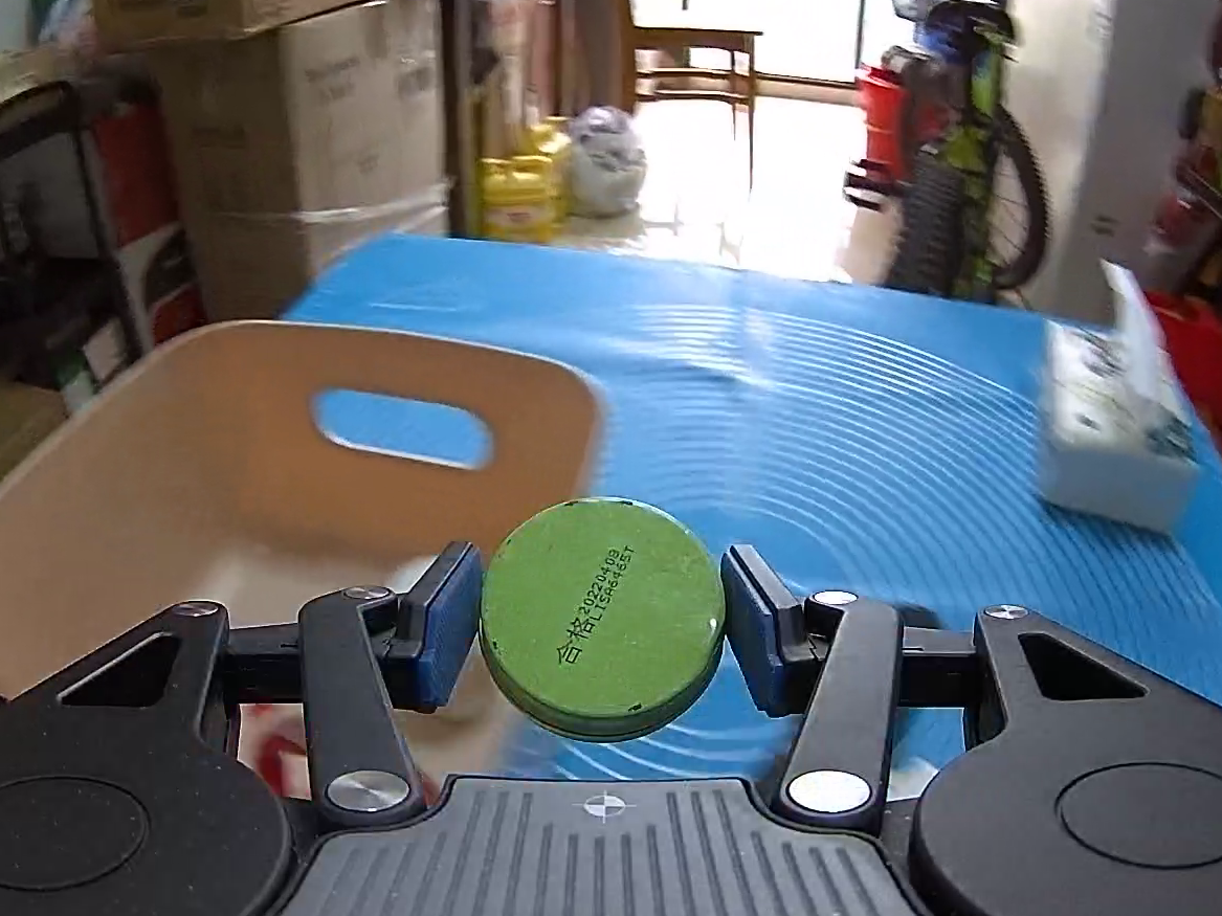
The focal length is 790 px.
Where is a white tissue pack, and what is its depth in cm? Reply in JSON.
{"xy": [1115, 424], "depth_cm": 35.9}
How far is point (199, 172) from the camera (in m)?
0.969
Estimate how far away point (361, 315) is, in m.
0.557
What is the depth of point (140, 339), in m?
1.049
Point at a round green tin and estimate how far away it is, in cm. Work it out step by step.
Pixel: (602, 618)
Edges: (480, 619), (725, 619)
Apparent span = 725 - 480 = 245 px
Real span ≈ 3.7 cm
Depth = focal length · real span / apparent span = 790 · 3.7 / 245 = 11.9 cm
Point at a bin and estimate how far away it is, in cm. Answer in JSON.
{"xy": [190, 465], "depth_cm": 31.7}
